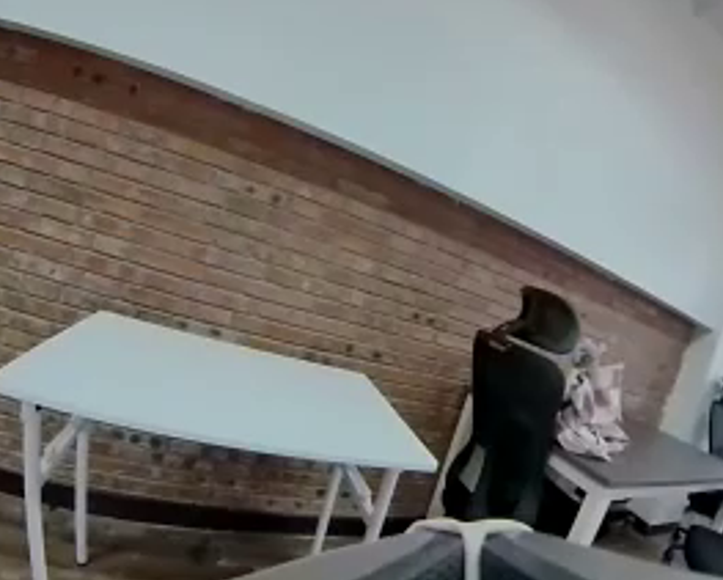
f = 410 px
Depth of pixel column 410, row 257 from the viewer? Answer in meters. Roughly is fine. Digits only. 1.53
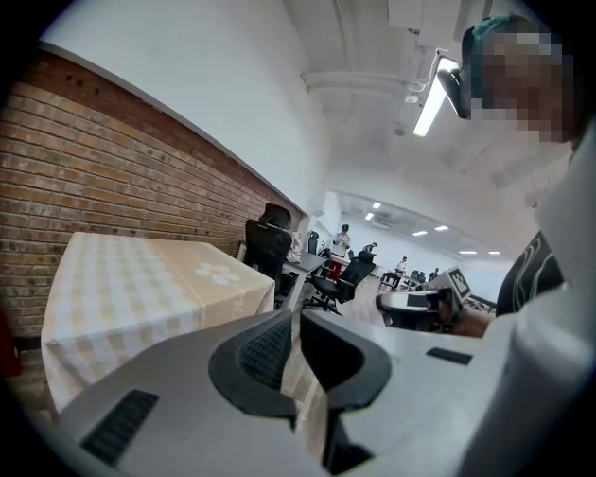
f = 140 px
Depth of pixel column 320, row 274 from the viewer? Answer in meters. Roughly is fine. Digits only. 2.39
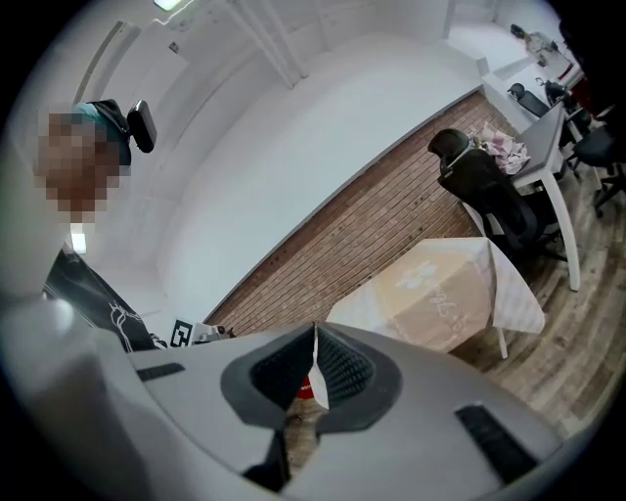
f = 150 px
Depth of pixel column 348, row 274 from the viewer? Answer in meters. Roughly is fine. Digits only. 1.21
